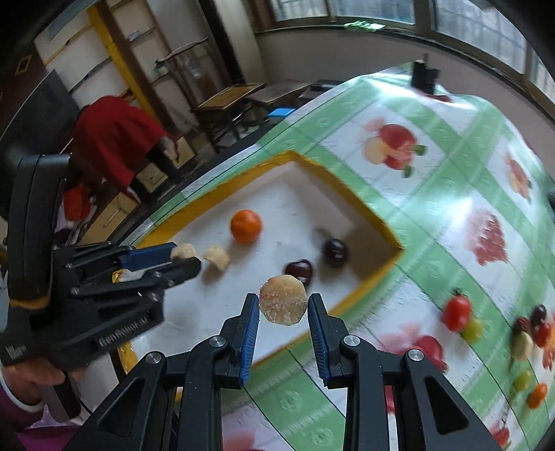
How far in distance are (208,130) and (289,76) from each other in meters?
0.805

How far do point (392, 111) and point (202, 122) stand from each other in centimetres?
151.8

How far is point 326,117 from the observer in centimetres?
28.2

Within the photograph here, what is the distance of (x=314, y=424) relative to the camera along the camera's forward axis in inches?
5.57

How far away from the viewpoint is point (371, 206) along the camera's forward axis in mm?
233

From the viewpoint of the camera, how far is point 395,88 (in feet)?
0.848

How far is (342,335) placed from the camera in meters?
0.083

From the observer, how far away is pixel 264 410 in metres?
0.157

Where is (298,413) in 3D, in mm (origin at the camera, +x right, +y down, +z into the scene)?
(17, 151, 150)

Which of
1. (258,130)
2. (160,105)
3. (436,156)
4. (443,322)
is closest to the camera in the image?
(443,322)

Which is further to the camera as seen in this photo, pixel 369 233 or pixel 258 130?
pixel 258 130

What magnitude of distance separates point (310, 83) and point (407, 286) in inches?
54.42

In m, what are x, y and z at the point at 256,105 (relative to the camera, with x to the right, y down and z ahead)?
(-0.144, -0.880, 1.131)

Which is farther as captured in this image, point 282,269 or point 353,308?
point 282,269

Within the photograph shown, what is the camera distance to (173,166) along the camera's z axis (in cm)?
131.7

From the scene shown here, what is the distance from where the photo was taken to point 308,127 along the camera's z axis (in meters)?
0.287

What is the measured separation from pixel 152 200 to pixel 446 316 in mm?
1879
